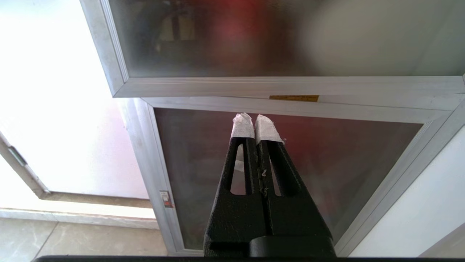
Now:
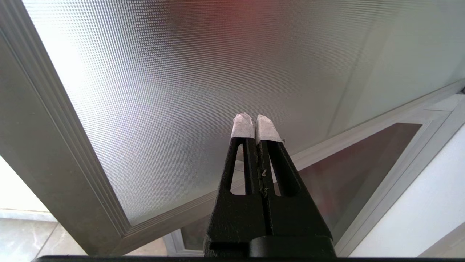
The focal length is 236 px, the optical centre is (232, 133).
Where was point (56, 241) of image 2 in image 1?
[56, 240]
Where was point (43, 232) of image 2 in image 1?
[43, 231]
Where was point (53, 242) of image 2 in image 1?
[53, 241]
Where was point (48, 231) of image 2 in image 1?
[48, 231]
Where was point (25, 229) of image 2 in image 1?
[25, 228]
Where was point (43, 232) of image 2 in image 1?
[43, 232]
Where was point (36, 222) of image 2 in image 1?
[36, 221]
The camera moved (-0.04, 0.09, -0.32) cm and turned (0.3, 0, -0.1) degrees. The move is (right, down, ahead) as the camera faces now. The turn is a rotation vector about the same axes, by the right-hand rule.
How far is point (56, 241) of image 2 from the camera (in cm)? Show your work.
Same point in image 1: (56, 240)
Lens distortion: small
With the camera's turn undone = (56, 240) rotated by (-0.3, 0, 0.1) degrees = (55, 241)
Parallax in x = 55 - 56 = -1 px, too small to triangulate
Depth ≈ 108.4 cm
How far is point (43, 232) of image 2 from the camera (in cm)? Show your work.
Same point in image 1: (43, 231)
Lens distortion: small
With the camera's turn undone = (43, 231) rotated by (-0.3, 0, 0.1) degrees = (42, 232)
Parallax in x = 42 - 43 = -1 px, too small to triangulate
Depth ≈ 110.8 cm
